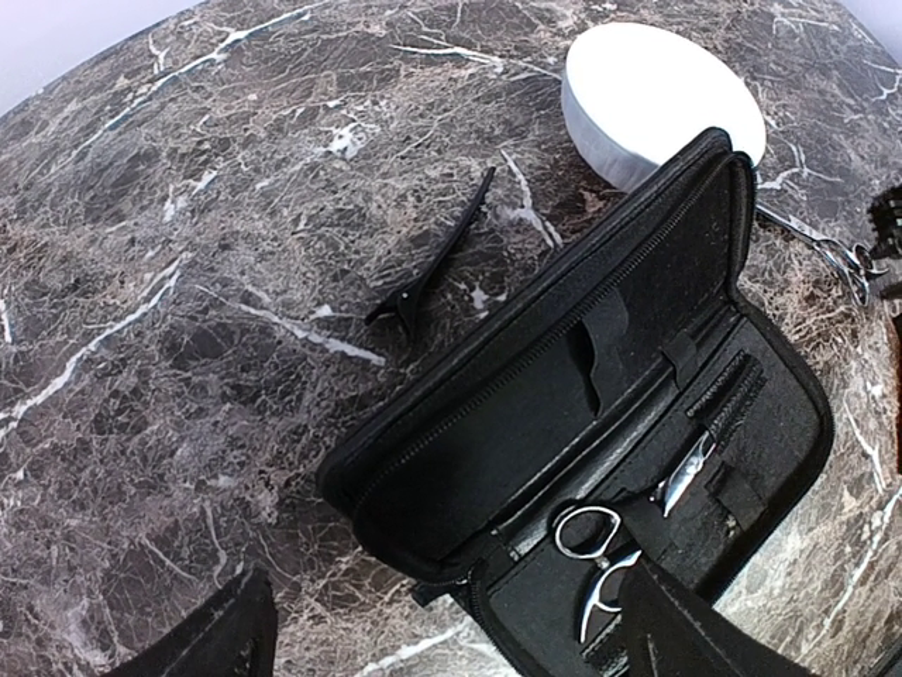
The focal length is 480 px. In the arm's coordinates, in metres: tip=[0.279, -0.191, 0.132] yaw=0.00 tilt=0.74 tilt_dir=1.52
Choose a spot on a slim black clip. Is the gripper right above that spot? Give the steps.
Slim black clip: at (402, 303)
Where the gripper would land: (440, 550)
Error right in the picture ~ -0.016 m
Error up in the picture ~ 0.111 m
Picture right, in the arm's axes = (cos(yaw), sin(yaw)) = (cos(0.00), sin(0.00)) = (1.000, 0.000)
Picture up, in the arm's axes = (-sin(yaw), cos(yaw)) = (0.000, 1.000)
Move = error right * picture right + error up * picture up = -0.016 * (1.000, 0.000) + 0.111 * (0.000, 1.000) = (-0.016, 0.111) m
New position = tip + move = (0.279, -0.191) + (-0.016, 0.111) = (0.263, -0.080) m
Distance to move = sqrt((-0.016)**2 + 0.111**2) = 0.112 m
Lined up (within 0.02 m)? 0.112 >= 0.02, so no
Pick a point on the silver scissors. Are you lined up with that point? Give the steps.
Silver scissors: at (850, 261)
Where the gripper would land: (440, 550)
Error right in the picture ~ 0.298 m
Error up in the picture ~ 0.153 m
Picture right, in the arm's axes = (cos(yaw), sin(yaw)) = (cos(0.00), sin(0.00)) = (1.000, 0.000)
Picture up, in the arm's axes = (-sin(yaw), cos(yaw)) = (0.000, 1.000)
Move = error right * picture right + error up * picture up = 0.298 * (1.000, 0.000) + 0.153 * (0.000, 1.000) = (0.298, 0.153) m
New position = tip + move = (0.279, -0.191) + (0.298, 0.153) = (0.577, -0.038) m
Distance to move = sqrt(0.298**2 + 0.153**2) = 0.335 m
Lined up (within 0.02 m)? 0.335 >= 0.02, so no
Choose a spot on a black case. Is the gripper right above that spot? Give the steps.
Black case: at (565, 405)
Where the gripper would land: (440, 550)
Error right in the picture ~ 0.050 m
Error up in the picture ~ 0.056 m
Picture right, in the arm's axes = (cos(yaw), sin(yaw)) = (cos(0.00), sin(0.00)) = (1.000, 0.000)
Picture up, in the arm's axes = (-sin(yaw), cos(yaw)) = (0.000, 1.000)
Move = error right * picture right + error up * picture up = 0.050 * (1.000, 0.000) + 0.056 * (0.000, 1.000) = (0.050, 0.056) m
New position = tip + move = (0.279, -0.191) + (0.050, 0.056) = (0.329, -0.135) m
Distance to move = sqrt(0.050**2 + 0.056**2) = 0.075 m
Lined up (within 0.02 m)? 0.075 >= 0.02, so no
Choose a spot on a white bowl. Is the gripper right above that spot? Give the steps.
White bowl: at (643, 90)
Where the gripper would land: (440, 550)
Error right in the picture ~ 0.106 m
Error up in the picture ~ 0.207 m
Picture right, in the arm's axes = (cos(yaw), sin(yaw)) = (cos(0.00), sin(0.00)) = (1.000, 0.000)
Picture up, in the arm's axes = (-sin(yaw), cos(yaw)) = (0.000, 1.000)
Move = error right * picture right + error up * picture up = 0.106 * (1.000, 0.000) + 0.207 * (0.000, 1.000) = (0.106, 0.207) m
New position = tip + move = (0.279, -0.191) + (0.106, 0.207) = (0.385, 0.016) m
Distance to move = sqrt(0.106**2 + 0.207**2) = 0.233 m
Lined up (within 0.02 m)? 0.233 >= 0.02, so no
